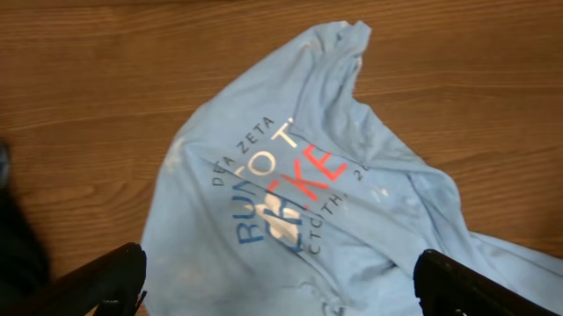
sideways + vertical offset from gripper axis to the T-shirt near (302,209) Right by 2.5 cm; down by 15.0 cm.
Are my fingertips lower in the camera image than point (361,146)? Yes.
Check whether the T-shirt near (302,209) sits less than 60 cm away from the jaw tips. Yes.
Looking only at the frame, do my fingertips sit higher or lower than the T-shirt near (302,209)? Lower.
